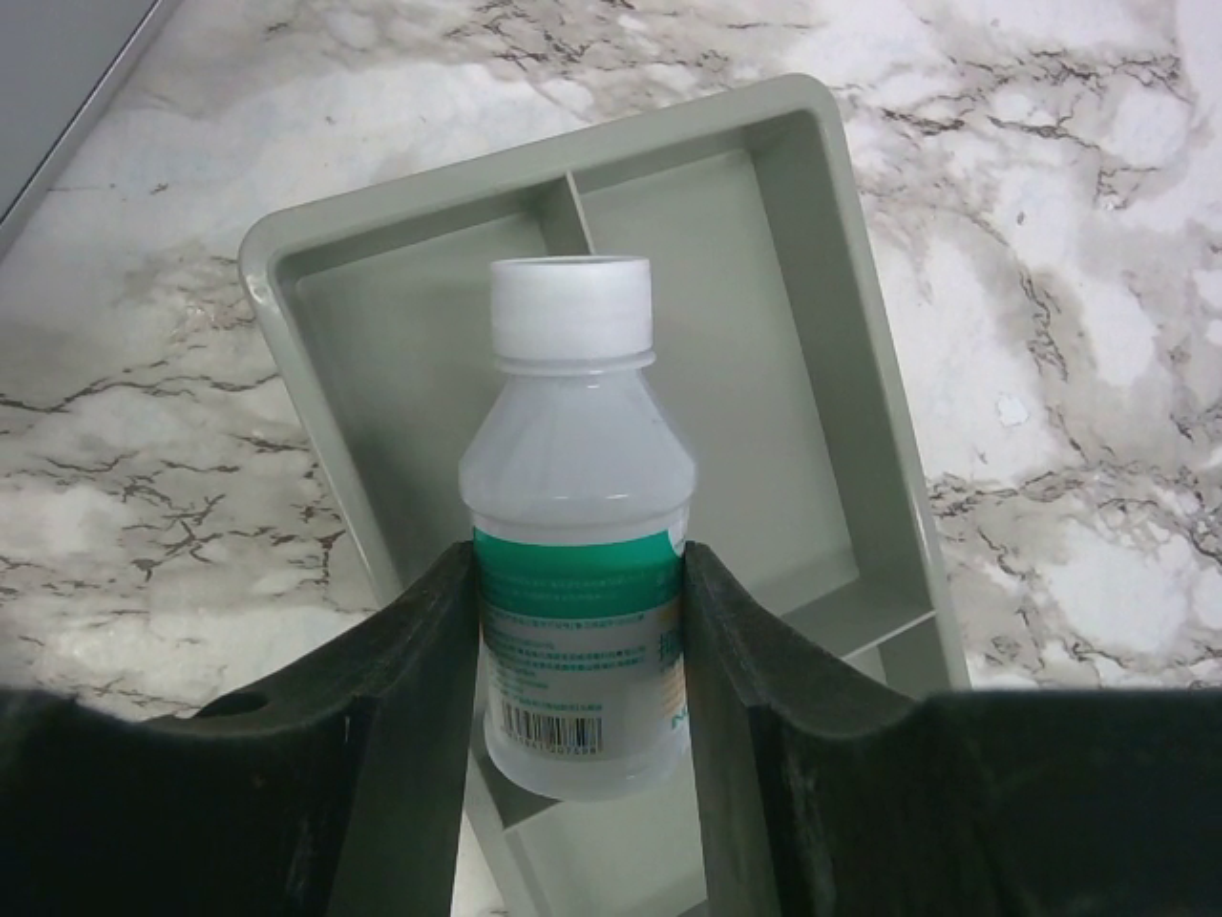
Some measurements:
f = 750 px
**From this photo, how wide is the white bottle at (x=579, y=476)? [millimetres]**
approx. 37 millimetres

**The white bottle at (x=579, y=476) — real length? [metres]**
approx. 0.095 metres

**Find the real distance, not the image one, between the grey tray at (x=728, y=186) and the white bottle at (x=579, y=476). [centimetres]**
approx. 12.5 centimetres

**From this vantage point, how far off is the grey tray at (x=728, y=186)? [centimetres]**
approx. 21.2 centimetres

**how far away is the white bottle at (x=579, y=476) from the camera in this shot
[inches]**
approx. 4.9 inches

